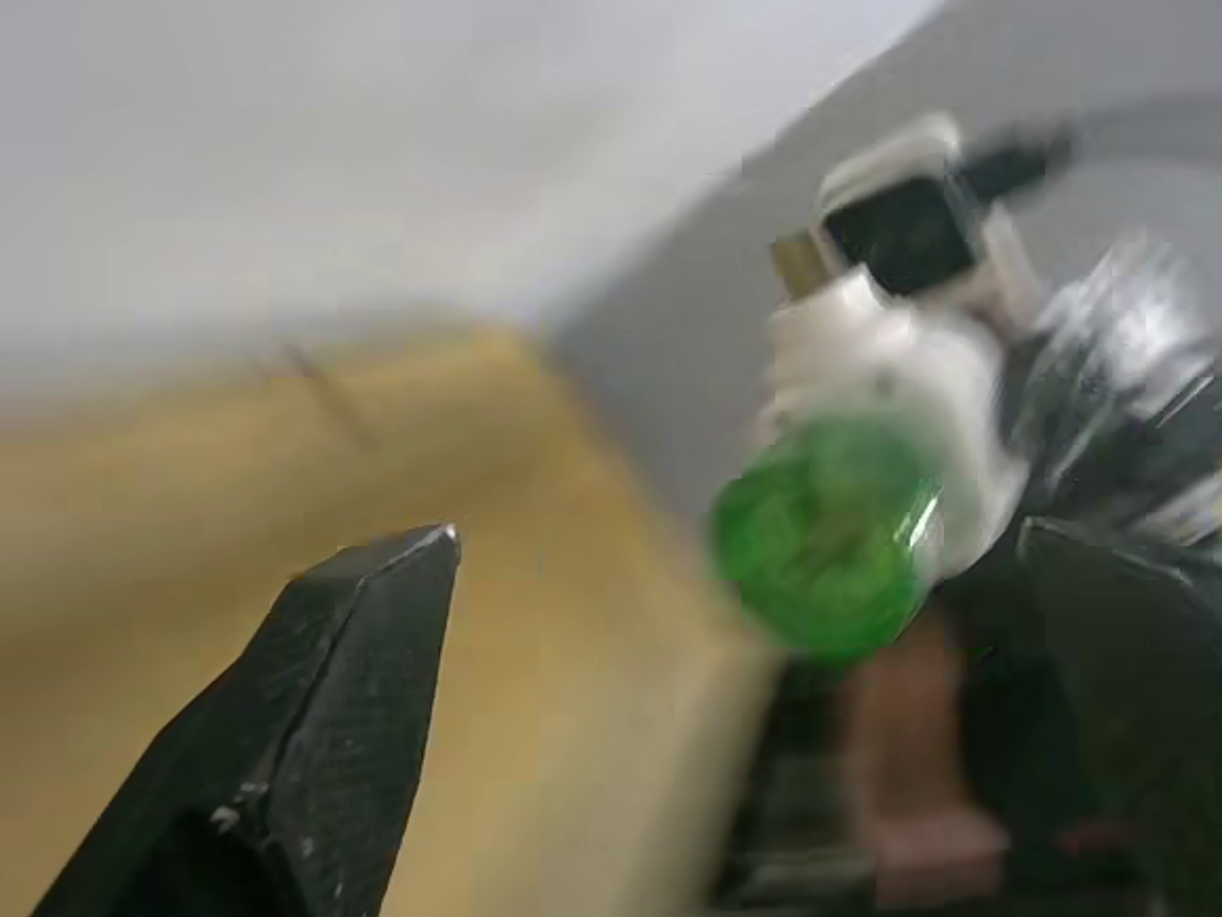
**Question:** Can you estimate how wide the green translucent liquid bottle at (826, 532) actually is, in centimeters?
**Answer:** 4.8

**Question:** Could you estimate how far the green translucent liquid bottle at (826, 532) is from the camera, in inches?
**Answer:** 6.5

